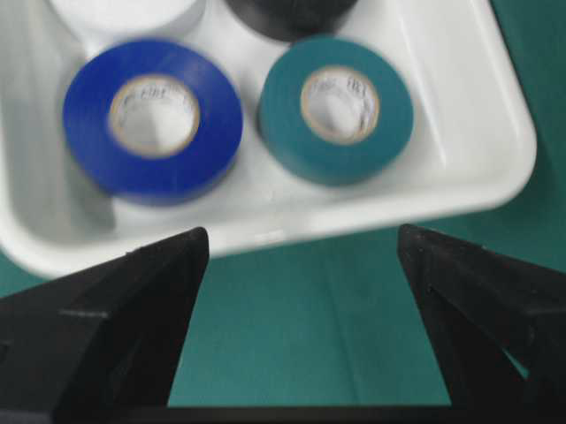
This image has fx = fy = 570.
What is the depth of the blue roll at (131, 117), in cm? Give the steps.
True size ≈ 7.5 cm
Edges: (63, 101), (239, 142)
Apparent size = √((239 - 63)² + (142 - 101)²) = 181 px
Distance from the camera = focal length × true size / apparent size = 570 × 7.5 / 181 = 23.6 cm
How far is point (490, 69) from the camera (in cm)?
26.2
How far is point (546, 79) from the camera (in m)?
0.31
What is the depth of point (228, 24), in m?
0.28
